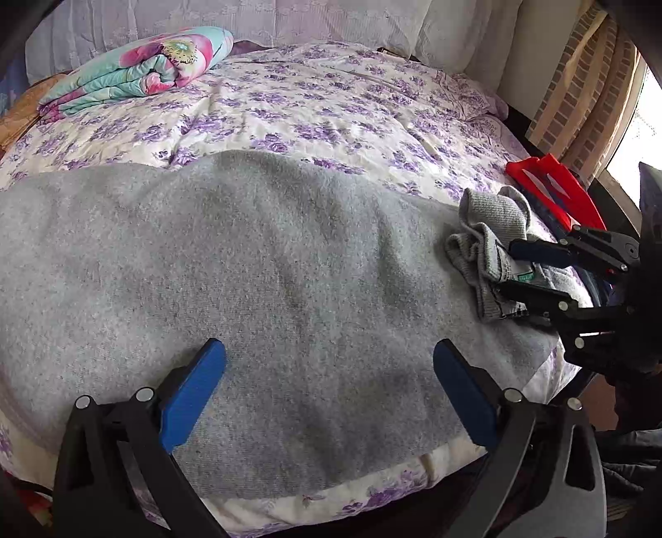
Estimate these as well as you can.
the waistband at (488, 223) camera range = 16.7 cm
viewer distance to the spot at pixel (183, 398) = 7.0 cm
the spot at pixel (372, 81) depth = 56.1 cm
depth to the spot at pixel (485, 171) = 39.8 cm
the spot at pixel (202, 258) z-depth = 12.3 cm
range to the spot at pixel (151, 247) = 11.6 cm
